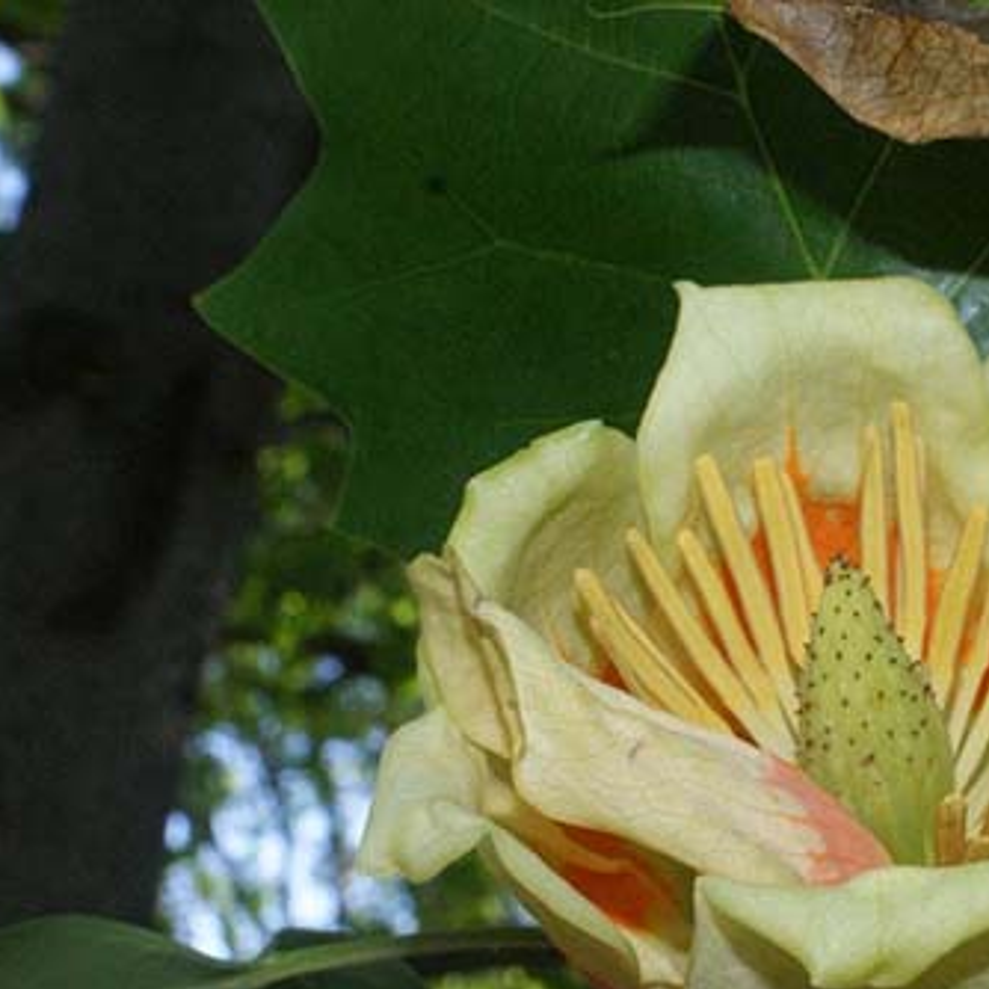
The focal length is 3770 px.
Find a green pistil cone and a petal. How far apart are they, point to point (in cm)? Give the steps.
Green pistil cone: pixel (872, 721), depth ≈ 26.0 cm
Petal: pixel (904, 969), depth ≈ 23.2 cm
Difference in the image plane ≈ 1.6 cm
Depth difference = 26.0 − 23.2 = 2.8 cm
Total distance = √(difference in the image plane² + depth difference²) = √(1.6² + 2.8²) = 3.2 cm
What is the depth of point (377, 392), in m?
0.310
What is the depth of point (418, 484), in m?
0.308
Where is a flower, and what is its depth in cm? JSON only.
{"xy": [709, 685], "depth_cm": 27.7}
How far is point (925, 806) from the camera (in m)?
0.266
